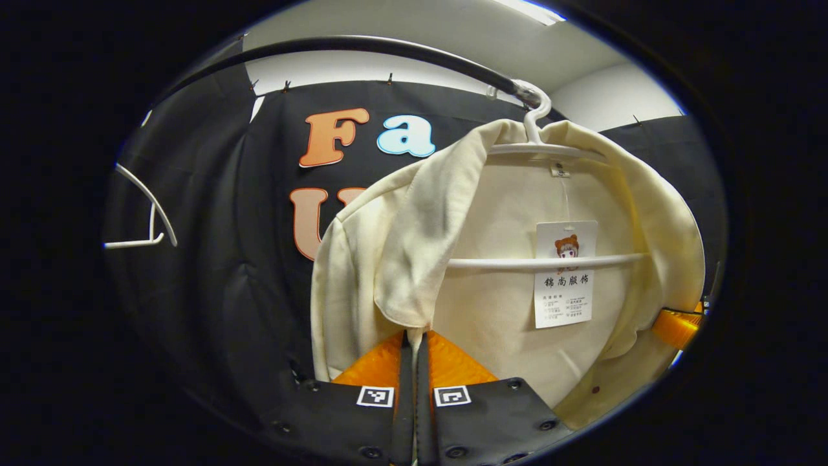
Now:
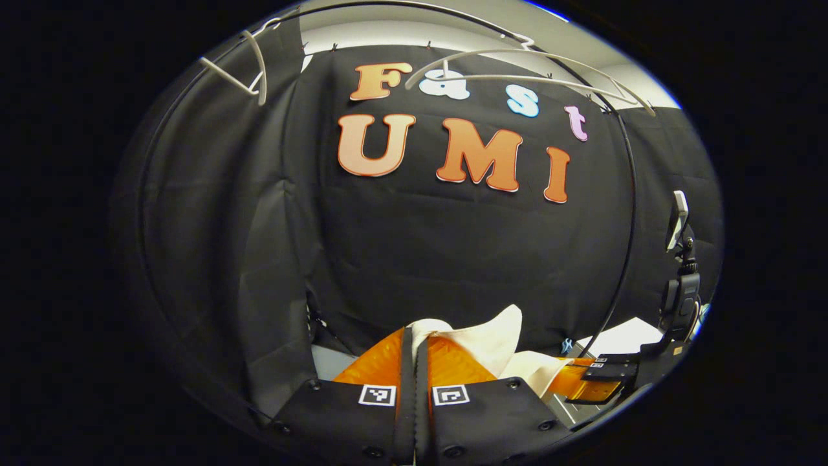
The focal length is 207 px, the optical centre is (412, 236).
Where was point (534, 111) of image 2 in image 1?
hidden
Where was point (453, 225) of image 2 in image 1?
hidden
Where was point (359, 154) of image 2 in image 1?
[316, 238]
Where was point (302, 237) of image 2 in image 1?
[274, 315]
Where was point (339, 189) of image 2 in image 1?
[300, 272]
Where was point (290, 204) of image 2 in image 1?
[255, 288]
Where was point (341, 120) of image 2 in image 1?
[293, 195]
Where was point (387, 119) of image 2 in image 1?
[341, 194]
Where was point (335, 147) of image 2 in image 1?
[290, 228]
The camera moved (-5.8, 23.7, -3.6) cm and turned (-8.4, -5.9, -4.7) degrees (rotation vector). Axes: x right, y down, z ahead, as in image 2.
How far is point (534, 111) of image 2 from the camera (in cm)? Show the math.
Match in image 1: hidden, so can't triangulate
Estimated depth: about 69.3 cm
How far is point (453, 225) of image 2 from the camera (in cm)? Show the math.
Match in image 1: hidden, so can't triangulate
Estimated depth: about 81.2 cm
